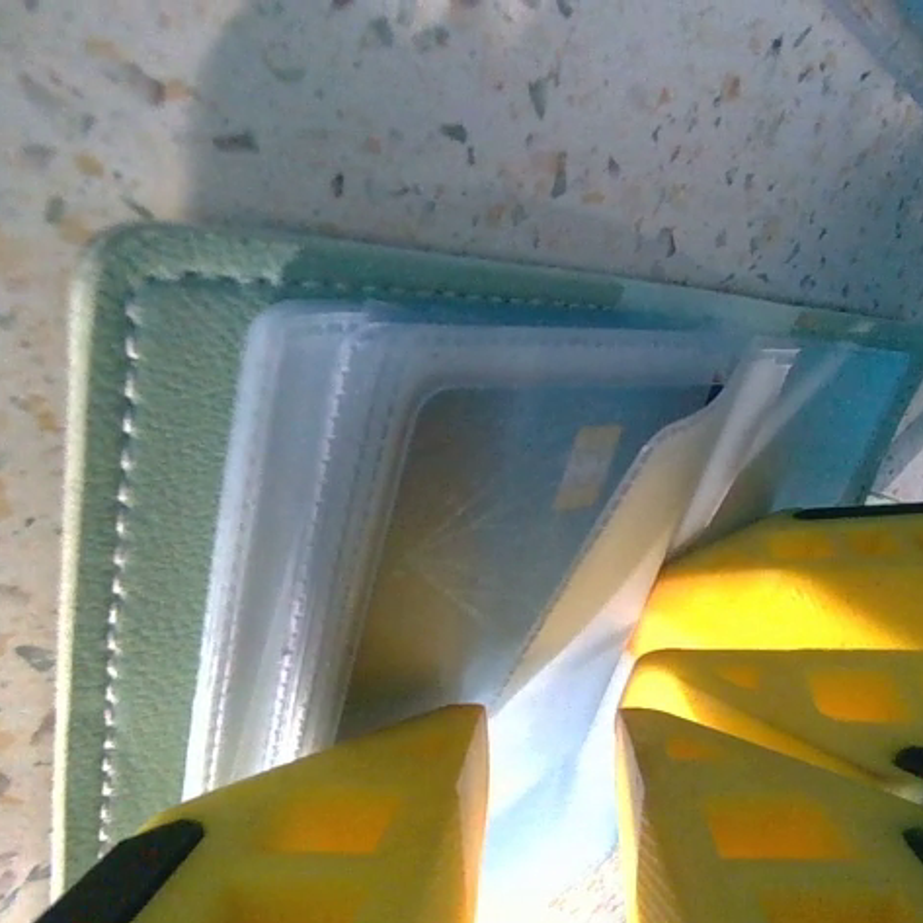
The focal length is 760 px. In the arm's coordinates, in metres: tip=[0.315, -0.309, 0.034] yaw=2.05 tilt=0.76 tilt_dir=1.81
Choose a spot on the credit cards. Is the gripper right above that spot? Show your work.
Credit cards: pixel (502, 527)
Spot straight below the gripper: (492, 689)
Gap right in the image ≈ 0.003 m
Gap up in the image ≈ 0.027 m
Image right, in the arm's axes = (cos(yaw), sin(yaw)) = (cos(2.05), sin(2.05)) = (-0.461, 0.887)
Image up, in the arm's axes = (-sin(yaw), cos(yaw)) = (-0.887, -0.461)
Move = gap right × image right + gap up × image up = 0.003 × (-0.461, 0.887) + 0.027 × (-0.887, -0.461) = (-0.025, -0.010) m
Target = tip + move = (0.315, -0.309) + (-0.025, -0.010) = (0.290, -0.319) m
Length of the move = √((-0.025)² + (-0.010)²) = 0.027 m
Lined up (within 0.02 m)? 0.027 ≥ 0.02, so no
